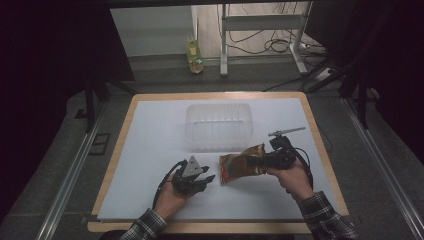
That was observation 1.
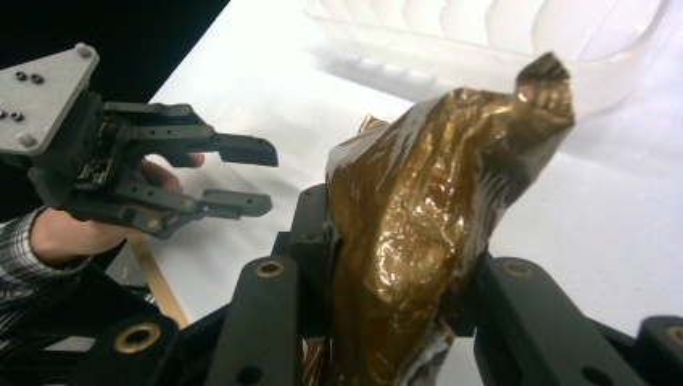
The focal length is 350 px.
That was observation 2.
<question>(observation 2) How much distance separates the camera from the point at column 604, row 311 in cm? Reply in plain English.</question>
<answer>The distance from the camera to the point at column 604, row 311 comes out to 15.1 cm.</answer>
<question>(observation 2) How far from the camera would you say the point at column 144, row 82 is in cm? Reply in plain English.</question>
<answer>The point at column 144, row 82 sits 49.3 cm from the camera.</answer>
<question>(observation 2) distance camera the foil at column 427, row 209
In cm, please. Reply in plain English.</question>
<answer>The camera sees the foil at column 427, row 209 at a depth of 6.4 cm.</answer>
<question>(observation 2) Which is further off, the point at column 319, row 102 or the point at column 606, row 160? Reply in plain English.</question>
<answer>Of the pair the point at column 319, row 102 and the point at column 606, row 160, the one farther out is the point at column 319, row 102.</answer>
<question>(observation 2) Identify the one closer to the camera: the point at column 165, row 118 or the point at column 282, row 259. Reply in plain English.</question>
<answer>Of the point at column 165, row 118 and the point at column 282, row 259, the shallower in depth is the point at column 282, row 259.</answer>
